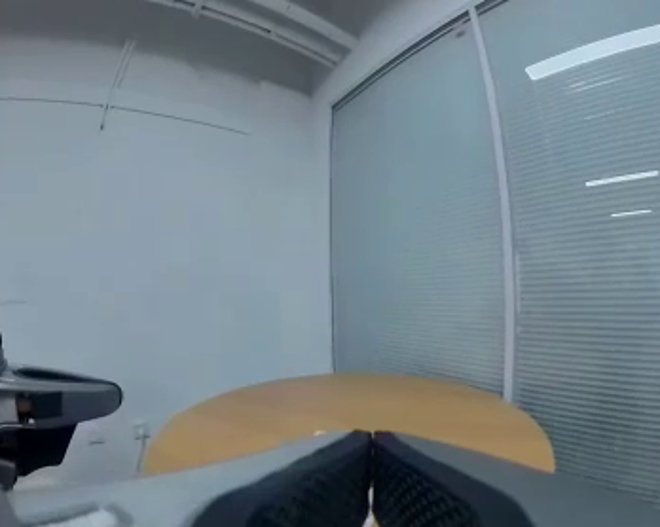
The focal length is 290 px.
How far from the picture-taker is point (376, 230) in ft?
4.908

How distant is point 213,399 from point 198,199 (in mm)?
1214

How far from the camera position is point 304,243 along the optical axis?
6.531ft

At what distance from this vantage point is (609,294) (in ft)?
1.976

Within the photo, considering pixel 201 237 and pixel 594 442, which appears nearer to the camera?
pixel 594 442

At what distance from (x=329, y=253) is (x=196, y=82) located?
1483 mm

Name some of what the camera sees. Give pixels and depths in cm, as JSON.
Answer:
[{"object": "table", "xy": [334, 417], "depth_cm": 71.2}]

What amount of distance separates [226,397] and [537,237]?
118.8 cm

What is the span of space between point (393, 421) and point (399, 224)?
0.942 metres

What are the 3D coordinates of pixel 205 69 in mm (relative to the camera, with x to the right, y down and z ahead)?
(-898, -1360, 1795)

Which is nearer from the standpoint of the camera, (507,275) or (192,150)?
(507,275)

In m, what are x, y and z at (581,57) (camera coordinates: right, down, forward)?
(0.841, -0.761, 0.666)

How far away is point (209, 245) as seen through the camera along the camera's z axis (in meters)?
1.678

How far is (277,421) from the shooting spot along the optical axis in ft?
2.315

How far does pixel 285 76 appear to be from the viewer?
6.994 ft

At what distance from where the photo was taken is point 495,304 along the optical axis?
918 millimetres

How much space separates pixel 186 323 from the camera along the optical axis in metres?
1.547

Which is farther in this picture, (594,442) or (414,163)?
(414,163)
